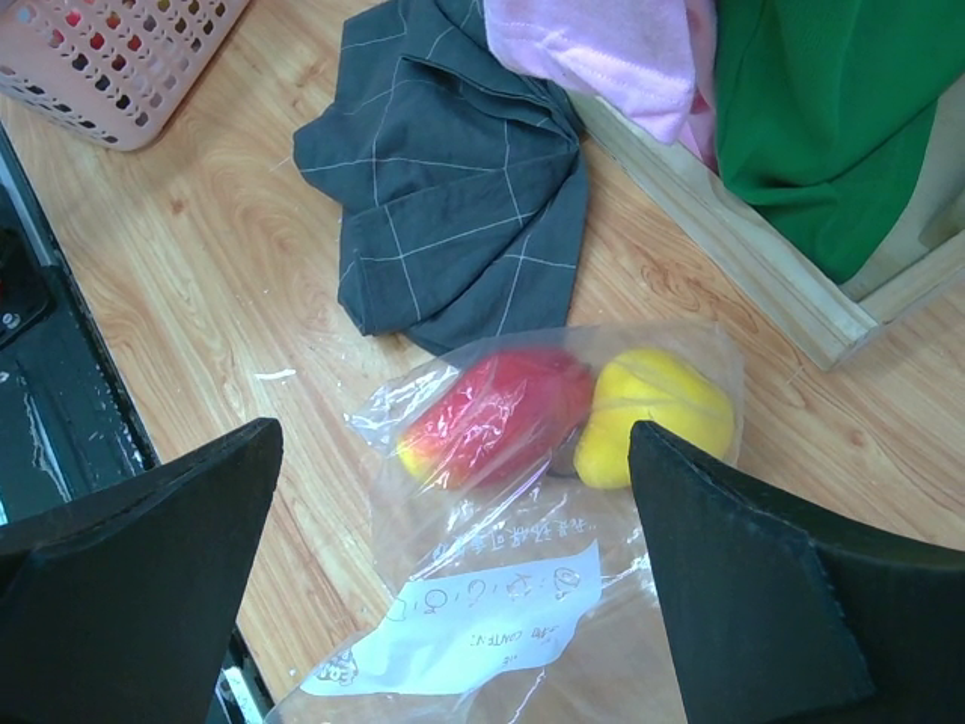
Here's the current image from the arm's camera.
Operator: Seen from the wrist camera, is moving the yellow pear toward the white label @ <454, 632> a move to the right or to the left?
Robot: left
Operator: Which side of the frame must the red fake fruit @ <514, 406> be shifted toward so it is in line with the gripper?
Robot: left
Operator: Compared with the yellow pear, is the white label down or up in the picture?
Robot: down
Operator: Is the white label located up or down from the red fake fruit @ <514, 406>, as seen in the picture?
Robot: down
